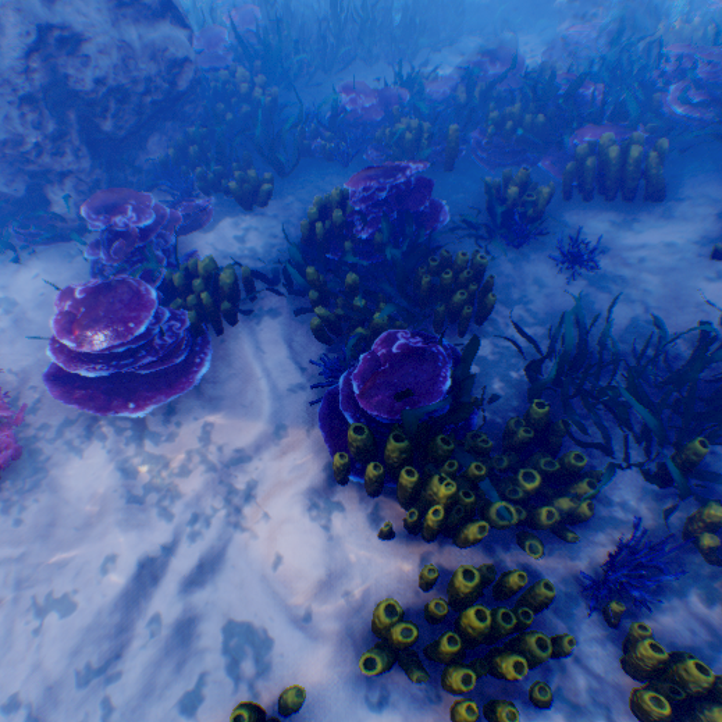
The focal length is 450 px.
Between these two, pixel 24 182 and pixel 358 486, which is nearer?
pixel 358 486

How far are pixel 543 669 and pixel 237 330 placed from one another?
4.31 meters

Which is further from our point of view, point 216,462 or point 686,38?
point 686,38

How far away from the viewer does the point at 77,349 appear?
417 cm

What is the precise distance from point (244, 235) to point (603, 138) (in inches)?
197

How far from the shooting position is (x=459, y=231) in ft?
21.0

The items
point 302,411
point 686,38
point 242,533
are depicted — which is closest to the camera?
point 242,533

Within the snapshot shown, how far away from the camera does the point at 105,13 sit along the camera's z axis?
5895mm

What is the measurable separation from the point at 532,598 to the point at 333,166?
7263 millimetres

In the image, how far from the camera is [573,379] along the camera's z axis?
4.65m

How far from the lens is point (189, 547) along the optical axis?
3.60 m

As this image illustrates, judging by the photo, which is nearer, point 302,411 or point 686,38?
point 302,411

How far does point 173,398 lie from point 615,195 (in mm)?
6244

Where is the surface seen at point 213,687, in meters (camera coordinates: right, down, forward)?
(-1.04, 2.29, 2.98)

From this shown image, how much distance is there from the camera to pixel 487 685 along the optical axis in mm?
3036

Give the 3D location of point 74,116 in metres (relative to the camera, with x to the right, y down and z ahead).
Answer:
(-3.96, -3.36, 6.07)

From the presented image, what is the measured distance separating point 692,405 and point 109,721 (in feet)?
17.2

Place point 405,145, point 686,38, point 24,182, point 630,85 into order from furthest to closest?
1. point 686,38
2. point 630,85
3. point 405,145
4. point 24,182

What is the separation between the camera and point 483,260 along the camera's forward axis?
514cm

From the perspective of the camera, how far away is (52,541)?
364 cm

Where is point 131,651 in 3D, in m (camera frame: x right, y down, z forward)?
(-1.69, 2.14, 3.11)

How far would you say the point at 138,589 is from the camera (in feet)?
11.1

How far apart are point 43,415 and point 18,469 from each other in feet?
2.04
